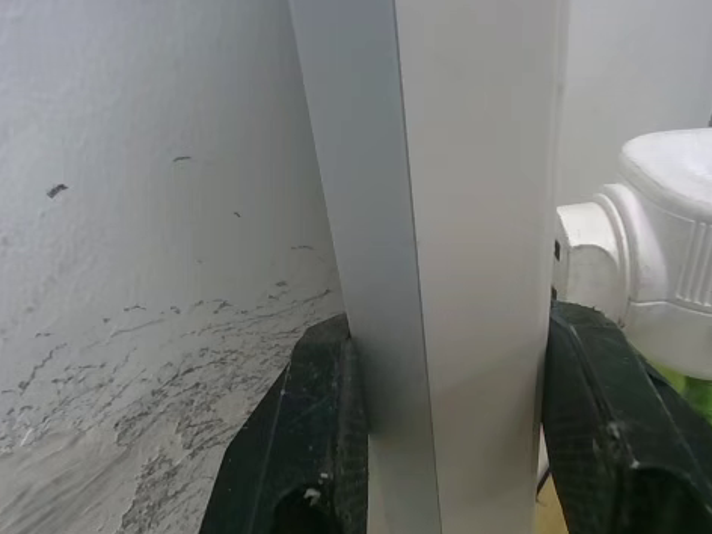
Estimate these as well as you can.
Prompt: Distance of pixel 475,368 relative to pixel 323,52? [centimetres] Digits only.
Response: 4.4

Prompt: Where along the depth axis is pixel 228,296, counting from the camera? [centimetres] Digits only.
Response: 14.7

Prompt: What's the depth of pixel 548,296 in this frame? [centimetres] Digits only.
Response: 7.9

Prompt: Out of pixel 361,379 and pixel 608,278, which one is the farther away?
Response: pixel 608,278

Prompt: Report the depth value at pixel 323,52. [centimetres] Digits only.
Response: 6.9

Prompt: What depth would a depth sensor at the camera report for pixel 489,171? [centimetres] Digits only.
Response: 6.9

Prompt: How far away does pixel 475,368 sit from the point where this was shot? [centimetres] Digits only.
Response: 8.0

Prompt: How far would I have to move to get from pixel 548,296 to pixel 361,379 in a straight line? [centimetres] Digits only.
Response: 2.9

